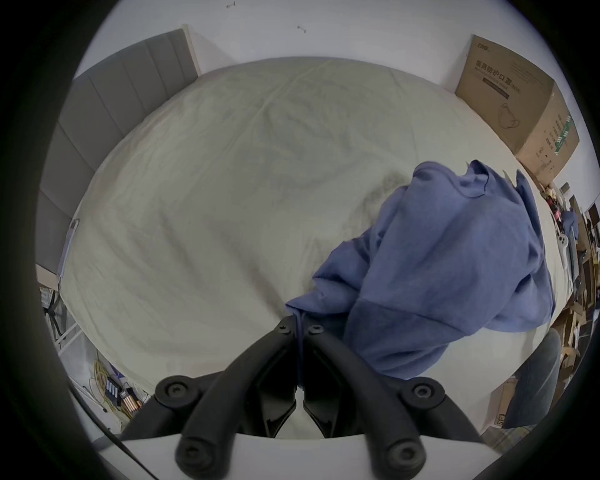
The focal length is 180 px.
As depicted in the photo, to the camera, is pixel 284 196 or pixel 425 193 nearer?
pixel 425 193

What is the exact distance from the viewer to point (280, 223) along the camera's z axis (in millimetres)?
156

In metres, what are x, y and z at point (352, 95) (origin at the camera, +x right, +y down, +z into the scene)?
(0.111, -0.306, 0.281)

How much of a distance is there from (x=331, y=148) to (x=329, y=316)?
0.619 feet

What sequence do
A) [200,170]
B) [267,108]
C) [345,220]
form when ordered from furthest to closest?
[267,108]
[200,170]
[345,220]

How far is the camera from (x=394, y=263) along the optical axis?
92 millimetres

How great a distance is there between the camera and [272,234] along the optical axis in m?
0.152

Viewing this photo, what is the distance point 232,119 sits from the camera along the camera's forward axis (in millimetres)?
247

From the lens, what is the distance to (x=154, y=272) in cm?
13.9

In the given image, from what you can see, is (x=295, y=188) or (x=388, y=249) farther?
(x=295, y=188)

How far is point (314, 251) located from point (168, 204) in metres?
0.181

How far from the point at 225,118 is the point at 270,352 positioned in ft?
1.144

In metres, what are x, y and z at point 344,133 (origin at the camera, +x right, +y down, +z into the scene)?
(0.061, -0.148, 0.213)

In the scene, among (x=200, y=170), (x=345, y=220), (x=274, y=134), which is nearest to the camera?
(x=345, y=220)

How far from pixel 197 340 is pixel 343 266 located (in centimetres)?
13.0

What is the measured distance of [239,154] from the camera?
201mm

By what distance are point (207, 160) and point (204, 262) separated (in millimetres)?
147

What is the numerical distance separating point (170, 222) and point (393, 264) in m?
0.212

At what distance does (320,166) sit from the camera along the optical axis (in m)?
0.185

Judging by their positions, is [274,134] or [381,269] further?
[274,134]

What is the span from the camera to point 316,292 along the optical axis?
4.64 inches

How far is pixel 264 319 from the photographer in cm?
12.2

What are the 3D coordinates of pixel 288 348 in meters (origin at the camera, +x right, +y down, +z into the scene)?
(-0.006, 0.050, 0.072)
